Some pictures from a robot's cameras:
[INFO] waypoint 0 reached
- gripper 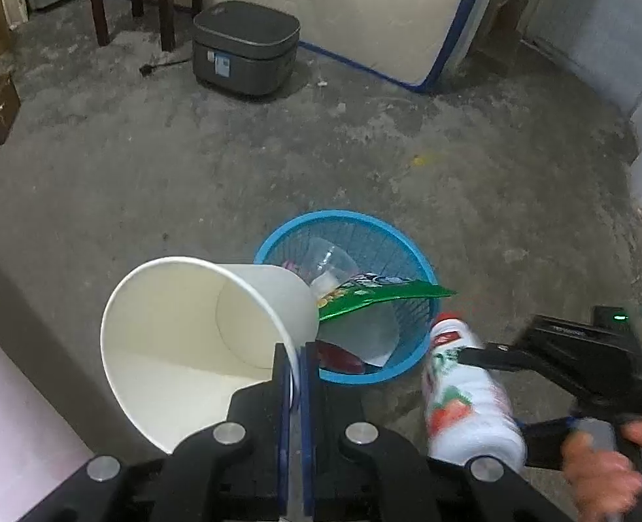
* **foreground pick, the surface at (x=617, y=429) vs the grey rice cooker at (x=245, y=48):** The surface at (x=617, y=429).
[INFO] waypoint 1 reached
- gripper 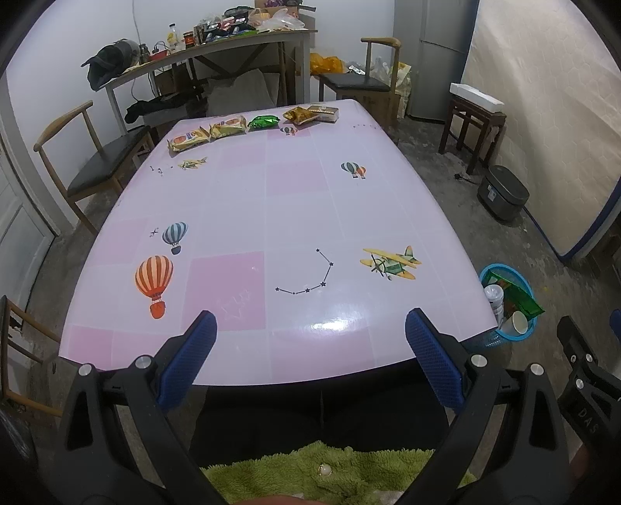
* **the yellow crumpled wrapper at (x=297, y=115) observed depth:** 50.4 cm.
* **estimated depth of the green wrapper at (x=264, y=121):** 50.8 cm.
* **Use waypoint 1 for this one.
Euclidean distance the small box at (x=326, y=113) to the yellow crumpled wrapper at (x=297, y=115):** 7.5 cm.
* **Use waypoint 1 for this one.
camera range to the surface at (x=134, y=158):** 115.6 cm.
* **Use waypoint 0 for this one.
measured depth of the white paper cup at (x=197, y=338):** 15.5 cm.
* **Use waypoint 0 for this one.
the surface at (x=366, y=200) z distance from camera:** 91.2 cm.
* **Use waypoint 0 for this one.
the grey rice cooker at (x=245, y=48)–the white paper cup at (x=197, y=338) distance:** 93.4 cm.
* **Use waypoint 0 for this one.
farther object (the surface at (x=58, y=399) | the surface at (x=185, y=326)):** The surface at (x=58, y=399).
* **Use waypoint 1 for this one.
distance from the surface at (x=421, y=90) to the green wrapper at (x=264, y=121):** 180.3 cm.
